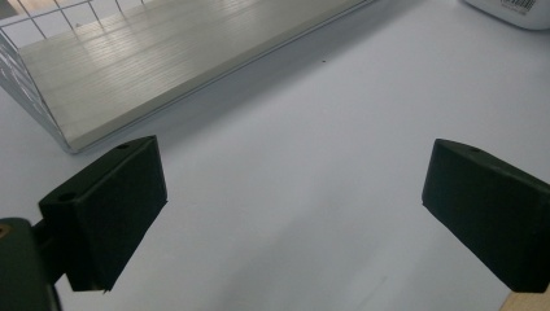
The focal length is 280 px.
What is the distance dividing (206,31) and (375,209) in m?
0.221

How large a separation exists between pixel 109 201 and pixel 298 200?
0.122m

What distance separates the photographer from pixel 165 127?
0.215 meters

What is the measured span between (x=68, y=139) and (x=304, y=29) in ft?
0.738

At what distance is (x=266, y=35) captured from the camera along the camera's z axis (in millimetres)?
263

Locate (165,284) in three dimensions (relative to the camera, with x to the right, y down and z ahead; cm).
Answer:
(-5.8, 6.8, 14.8)

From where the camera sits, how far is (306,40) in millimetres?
282

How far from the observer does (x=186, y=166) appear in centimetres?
19.4

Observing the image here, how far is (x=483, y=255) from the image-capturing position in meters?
0.075

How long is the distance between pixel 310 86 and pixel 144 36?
0.545 feet

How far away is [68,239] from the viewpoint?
6.1 centimetres

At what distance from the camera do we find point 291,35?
274mm

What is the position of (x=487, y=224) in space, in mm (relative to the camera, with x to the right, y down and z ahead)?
(56, 18, 74)

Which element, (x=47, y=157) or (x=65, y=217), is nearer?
(x=65, y=217)

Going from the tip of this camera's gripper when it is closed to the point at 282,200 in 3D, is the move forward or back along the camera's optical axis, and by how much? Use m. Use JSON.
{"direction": "forward", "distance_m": 0.065}

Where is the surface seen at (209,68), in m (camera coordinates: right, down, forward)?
(-0.055, -0.073, 0.235)

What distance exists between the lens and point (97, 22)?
286 millimetres

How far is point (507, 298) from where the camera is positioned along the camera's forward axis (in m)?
0.142

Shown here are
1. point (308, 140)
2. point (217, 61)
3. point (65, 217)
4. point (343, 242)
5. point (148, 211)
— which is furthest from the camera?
point (217, 61)

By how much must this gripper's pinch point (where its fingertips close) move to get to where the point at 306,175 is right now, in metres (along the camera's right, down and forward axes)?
(0.011, 0.011, 0.075)

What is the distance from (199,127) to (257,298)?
5.06 inches

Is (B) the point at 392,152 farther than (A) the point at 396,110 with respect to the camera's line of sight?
No

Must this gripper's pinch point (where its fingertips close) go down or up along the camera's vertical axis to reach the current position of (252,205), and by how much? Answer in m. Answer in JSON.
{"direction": "down", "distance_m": 0.029}

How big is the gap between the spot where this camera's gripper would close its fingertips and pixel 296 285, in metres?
0.074

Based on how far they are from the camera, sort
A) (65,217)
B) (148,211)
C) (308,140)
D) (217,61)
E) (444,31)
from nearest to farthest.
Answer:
(65,217)
(148,211)
(308,140)
(217,61)
(444,31)

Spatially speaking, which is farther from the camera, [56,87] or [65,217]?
[56,87]
